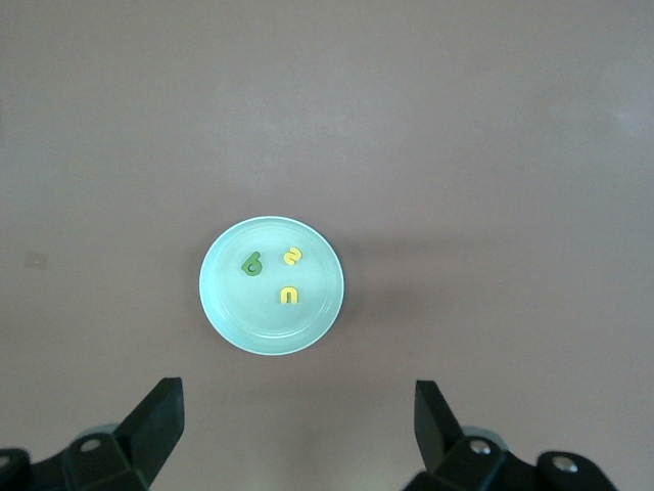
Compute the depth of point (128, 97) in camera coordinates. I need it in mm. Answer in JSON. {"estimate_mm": 521}
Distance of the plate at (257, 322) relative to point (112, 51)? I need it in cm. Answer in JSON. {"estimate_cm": 41.0}
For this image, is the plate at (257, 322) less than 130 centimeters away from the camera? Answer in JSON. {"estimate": true}
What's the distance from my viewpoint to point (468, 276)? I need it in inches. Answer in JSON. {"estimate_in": 22.7}
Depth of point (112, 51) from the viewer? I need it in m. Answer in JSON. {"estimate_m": 0.511}
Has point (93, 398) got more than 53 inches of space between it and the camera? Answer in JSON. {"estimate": false}
